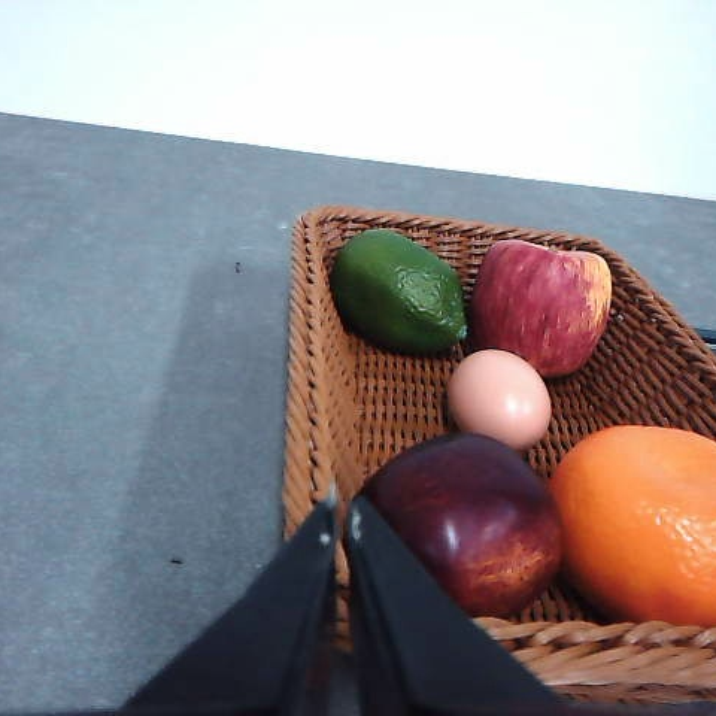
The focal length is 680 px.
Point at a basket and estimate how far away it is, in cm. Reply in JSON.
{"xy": [364, 402], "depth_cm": 33.8}
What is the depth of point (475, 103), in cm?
69.5
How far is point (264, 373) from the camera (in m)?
0.364
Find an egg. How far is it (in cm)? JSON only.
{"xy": [500, 402], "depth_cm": 29.0}
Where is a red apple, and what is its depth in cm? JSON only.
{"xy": [540, 302], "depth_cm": 33.6}
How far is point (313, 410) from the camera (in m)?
0.240
